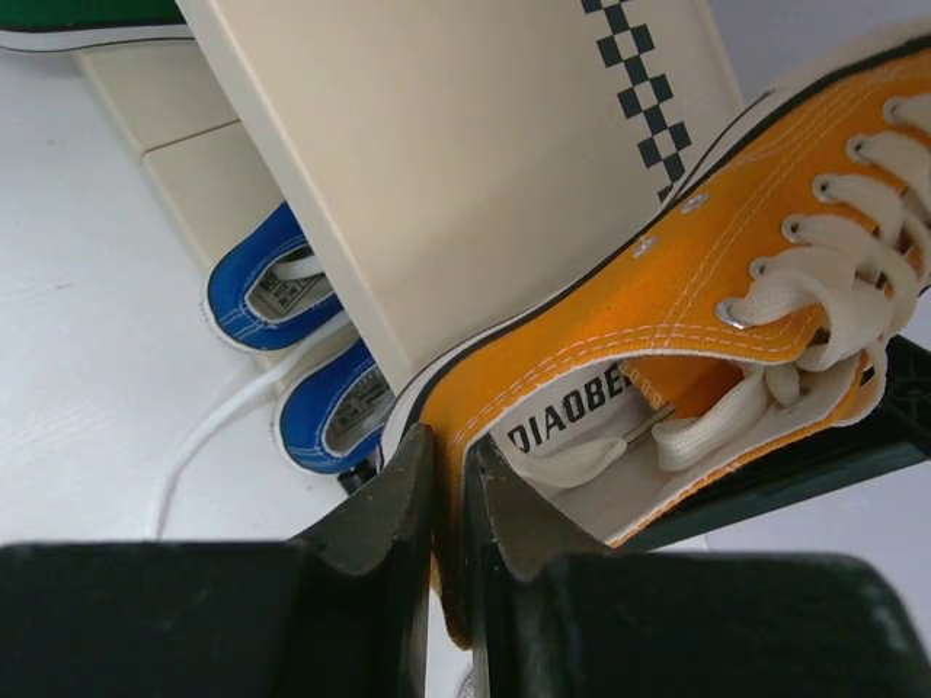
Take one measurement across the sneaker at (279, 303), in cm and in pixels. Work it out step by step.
Real size ≈ 6.2 cm
Edge pixels: (235, 247), (304, 336)
Apparent size = √((304 - 235)² + (336 - 247)²) = 113 px
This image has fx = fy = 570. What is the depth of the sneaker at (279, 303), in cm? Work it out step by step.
Depth = focal length × real size / apparent size = 570 × 6.2 / 113 = 31.3 cm
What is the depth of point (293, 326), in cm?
31.8
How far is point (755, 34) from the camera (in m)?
0.369
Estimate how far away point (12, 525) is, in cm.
31.7
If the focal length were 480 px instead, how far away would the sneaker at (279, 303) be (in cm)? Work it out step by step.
Depth = focal length × real size / apparent size = 480 × 6.2 / 113 = 26.3 cm
